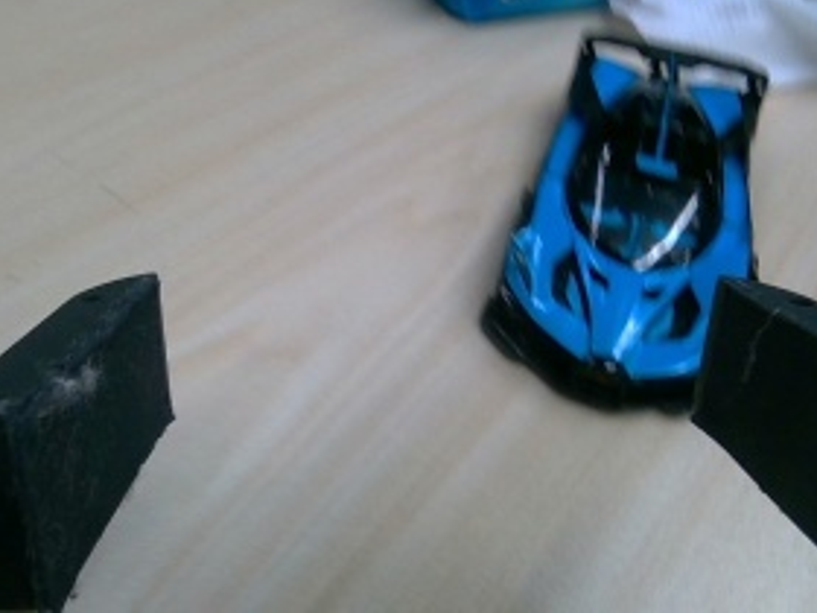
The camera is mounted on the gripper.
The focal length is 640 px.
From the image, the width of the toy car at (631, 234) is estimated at 6.3 cm.
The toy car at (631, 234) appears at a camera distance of 17.7 cm.
